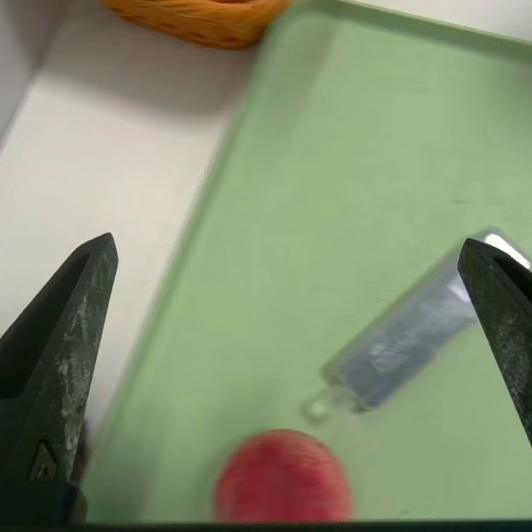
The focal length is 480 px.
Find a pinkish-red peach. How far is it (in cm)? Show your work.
Pixel: (283, 476)
Endpoints: (219, 475), (346, 475)
Span in the image = 346 - 219 = 127 px
Real span ~ 6.3 cm
Depth = focal length * real span / span in the image = 480 * 6.3 / 127 = 23.8 cm
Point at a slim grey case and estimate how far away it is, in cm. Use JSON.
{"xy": [406, 347], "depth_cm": 27.0}
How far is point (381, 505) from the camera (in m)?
0.27
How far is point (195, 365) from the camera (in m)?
0.30
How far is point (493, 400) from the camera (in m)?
0.27
